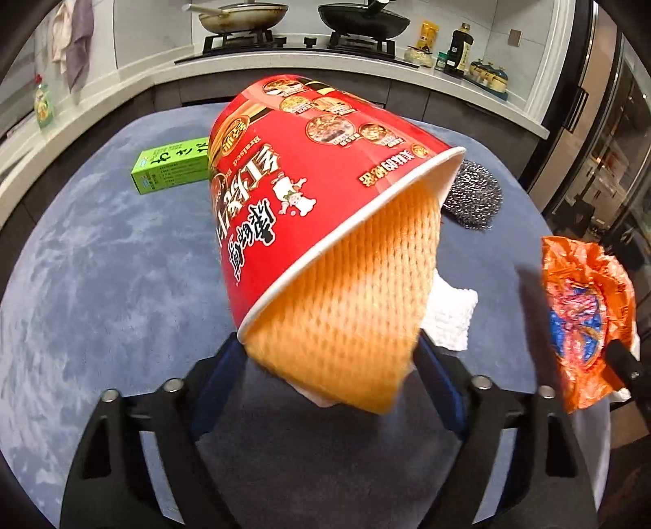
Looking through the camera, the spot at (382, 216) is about 3.7 in away.
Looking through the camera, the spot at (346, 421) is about 4.1 in away.
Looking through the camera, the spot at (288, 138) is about 3.1 in away.
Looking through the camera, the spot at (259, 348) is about 3.3 in away.
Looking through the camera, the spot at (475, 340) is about 5.4 in away.
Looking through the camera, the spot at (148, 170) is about 6.6 in away.
